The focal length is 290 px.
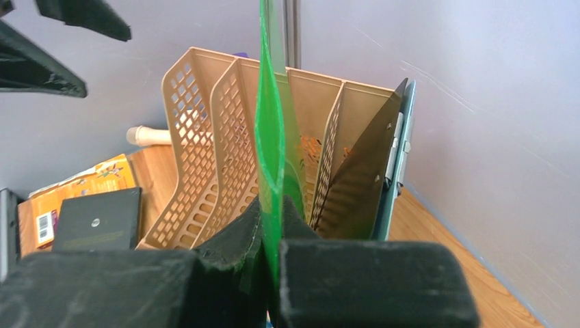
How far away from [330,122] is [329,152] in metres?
0.069

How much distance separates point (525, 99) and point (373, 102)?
172 mm

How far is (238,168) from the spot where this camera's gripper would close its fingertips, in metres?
0.394

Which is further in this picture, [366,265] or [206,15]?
[206,15]

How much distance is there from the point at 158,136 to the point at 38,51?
1.650 feet

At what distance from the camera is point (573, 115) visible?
0.308 meters

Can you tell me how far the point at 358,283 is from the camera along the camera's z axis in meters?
0.032

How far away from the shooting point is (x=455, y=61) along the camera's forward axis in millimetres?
397

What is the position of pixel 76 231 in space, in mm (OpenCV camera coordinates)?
(-395, 131, 546)

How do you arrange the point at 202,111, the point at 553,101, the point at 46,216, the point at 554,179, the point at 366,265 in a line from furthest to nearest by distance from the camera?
the point at 46,216, the point at 202,111, the point at 554,179, the point at 553,101, the point at 366,265

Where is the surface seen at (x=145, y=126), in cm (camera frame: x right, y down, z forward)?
(-34.6, -8.9, 71.3)

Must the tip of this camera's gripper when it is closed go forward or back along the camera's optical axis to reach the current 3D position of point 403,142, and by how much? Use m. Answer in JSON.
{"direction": "forward", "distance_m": 0.134}

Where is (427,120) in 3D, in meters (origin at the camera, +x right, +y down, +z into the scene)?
(0.233, -0.070, 0.486)

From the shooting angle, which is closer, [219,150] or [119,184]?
[219,150]

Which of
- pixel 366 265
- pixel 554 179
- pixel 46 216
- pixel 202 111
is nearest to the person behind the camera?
pixel 366 265

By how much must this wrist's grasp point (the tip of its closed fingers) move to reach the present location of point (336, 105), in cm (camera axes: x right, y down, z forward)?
(7.0, -9.2, 23.3)

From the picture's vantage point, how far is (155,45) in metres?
0.590

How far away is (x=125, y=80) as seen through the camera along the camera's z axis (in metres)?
0.607

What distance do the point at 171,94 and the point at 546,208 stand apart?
532mm

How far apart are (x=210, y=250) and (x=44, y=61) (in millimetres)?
201

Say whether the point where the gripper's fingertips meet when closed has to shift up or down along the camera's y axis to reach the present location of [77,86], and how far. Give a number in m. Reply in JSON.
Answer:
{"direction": "up", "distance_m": 0.072}

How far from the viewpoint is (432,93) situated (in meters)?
0.453

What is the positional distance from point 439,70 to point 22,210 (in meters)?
0.827

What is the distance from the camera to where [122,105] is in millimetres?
643

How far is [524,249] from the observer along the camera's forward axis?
1.404 feet

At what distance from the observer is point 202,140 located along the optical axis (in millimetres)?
553

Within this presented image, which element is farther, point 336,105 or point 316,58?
point 316,58
